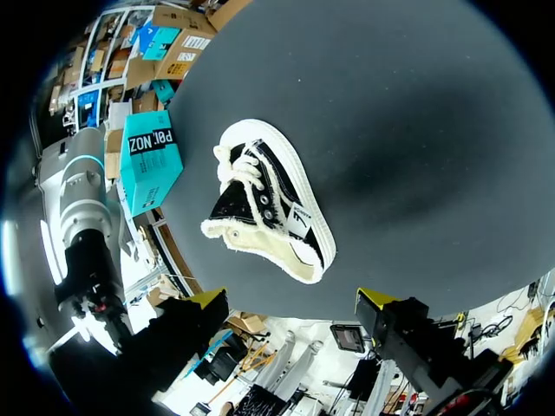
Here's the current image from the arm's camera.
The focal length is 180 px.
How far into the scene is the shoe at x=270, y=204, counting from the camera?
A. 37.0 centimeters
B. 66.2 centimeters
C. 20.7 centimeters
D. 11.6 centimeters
C

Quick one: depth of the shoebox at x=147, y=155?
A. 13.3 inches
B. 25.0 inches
A

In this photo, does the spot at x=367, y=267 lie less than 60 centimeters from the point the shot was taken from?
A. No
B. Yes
B

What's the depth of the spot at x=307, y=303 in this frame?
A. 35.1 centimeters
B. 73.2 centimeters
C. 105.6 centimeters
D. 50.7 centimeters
A

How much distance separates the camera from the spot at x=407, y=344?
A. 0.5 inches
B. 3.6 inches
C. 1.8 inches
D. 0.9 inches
C

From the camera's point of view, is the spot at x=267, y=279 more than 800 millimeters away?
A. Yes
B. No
B

